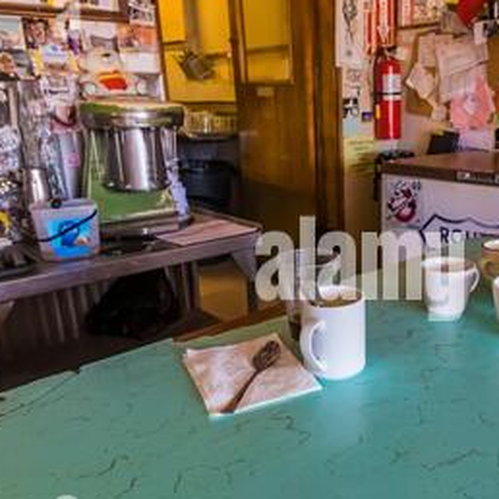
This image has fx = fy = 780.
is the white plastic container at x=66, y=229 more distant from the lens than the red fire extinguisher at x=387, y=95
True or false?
false
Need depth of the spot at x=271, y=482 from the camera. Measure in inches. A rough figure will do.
37 inches
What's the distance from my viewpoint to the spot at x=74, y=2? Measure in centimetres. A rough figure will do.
202 centimetres
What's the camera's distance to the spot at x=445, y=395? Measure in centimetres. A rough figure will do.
109 centimetres
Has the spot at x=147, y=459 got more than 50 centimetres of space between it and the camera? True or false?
true
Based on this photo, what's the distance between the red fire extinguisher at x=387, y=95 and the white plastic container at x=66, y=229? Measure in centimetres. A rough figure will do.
175 centimetres
